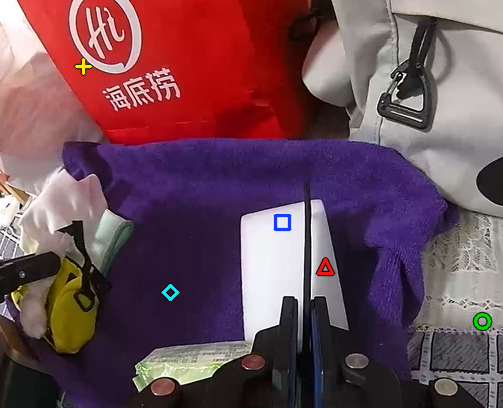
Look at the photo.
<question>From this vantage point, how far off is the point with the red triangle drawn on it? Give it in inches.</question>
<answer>5.2 in</answer>
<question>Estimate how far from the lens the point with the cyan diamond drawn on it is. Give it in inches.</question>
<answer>7.5 in</answer>
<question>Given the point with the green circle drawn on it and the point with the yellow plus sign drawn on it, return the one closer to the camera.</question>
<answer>the point with the green circle drawn on it</answer>
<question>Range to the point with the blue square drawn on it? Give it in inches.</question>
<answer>6.2 in</answer>
